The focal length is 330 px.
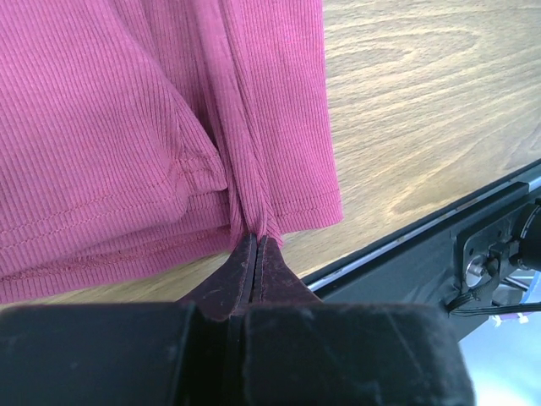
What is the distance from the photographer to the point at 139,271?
143 mm

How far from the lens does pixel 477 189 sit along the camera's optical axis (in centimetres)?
26.7

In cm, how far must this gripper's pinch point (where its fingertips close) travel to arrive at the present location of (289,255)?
4.1

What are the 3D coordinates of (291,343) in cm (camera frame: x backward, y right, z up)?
(-3.1, 0.2, -1.3)

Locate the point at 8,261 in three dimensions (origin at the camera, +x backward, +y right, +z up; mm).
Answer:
(-116, -94, -19)

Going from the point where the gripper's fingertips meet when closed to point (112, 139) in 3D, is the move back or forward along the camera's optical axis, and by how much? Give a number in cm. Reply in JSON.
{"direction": "back", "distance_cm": 2.3}

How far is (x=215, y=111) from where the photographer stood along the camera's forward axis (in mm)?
143

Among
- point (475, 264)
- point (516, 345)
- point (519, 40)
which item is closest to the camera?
point (519, 40)

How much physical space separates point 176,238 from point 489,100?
24.3cm

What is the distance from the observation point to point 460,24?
0.207 metres

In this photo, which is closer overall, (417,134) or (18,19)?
(18,19)

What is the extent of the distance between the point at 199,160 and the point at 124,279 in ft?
0.197

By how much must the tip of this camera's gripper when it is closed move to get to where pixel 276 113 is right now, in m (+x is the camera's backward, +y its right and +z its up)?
(0.000, 0.008, 0.059)

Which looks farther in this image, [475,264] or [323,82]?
[475,264]

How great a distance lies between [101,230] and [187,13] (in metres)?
0.092

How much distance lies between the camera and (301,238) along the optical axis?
0.615 feet

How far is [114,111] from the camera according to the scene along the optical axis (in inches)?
4.87

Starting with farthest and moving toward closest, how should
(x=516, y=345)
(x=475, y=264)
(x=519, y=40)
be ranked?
(x=516, y=345) > (x=475, y=264) > (x=519, y=40)

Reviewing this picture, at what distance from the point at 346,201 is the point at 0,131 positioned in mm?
162

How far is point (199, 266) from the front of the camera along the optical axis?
16.0 centimetres

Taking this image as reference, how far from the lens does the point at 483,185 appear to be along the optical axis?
270 millimetres

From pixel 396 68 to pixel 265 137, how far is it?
9.8cm

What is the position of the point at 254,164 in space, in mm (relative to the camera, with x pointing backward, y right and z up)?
(-148, -8, 19)

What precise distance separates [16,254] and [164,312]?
115 mm

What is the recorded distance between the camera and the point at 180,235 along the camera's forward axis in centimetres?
15.0

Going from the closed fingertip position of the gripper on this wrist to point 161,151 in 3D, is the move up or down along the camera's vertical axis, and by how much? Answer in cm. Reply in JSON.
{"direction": "up", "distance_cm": 3.9}
